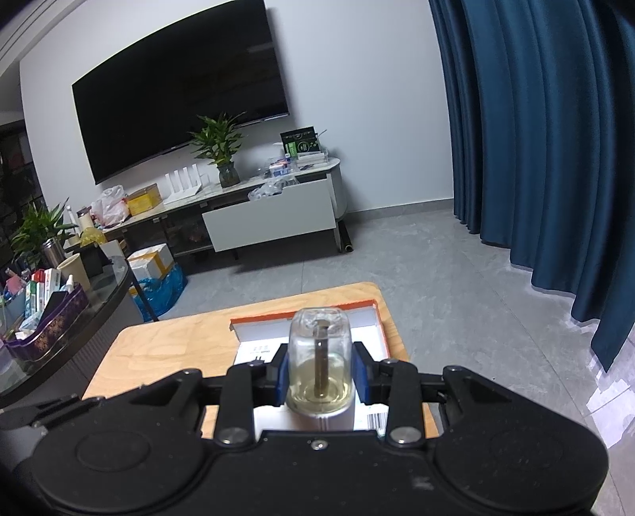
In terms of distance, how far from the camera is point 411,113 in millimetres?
1458

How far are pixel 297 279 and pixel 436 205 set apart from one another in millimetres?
1044

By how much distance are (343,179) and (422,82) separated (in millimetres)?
778

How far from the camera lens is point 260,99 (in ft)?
4.52

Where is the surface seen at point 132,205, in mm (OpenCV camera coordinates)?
(-1150, -449, 1511)

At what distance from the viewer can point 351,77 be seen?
1.36 metres

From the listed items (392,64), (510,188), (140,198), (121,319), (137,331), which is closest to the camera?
(137,331)

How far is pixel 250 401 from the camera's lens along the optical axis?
0.07m

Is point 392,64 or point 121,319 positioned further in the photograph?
point 392,64

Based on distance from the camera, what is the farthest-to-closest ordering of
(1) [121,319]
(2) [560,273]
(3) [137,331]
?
(2) [560,273] > (1) [121,319] > (3) [137,331]

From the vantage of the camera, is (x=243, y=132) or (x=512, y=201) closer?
(x=512, y=201)

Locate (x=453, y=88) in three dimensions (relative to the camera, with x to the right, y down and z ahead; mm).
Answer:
(697, -986, 1185)

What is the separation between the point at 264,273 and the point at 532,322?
4.133 ft

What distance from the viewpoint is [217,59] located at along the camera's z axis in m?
1.23

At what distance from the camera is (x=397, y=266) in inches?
52.84

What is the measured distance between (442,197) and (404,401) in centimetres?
192.0

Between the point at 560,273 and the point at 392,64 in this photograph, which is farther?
the point at 392,64

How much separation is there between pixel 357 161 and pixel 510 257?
1.01 metres

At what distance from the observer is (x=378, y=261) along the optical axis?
1.40 metres

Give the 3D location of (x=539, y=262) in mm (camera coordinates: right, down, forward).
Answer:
(857, -64, 915)

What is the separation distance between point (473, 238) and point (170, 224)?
1.66 metres

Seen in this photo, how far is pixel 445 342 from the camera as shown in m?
0.88

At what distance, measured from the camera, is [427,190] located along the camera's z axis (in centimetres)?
172.3
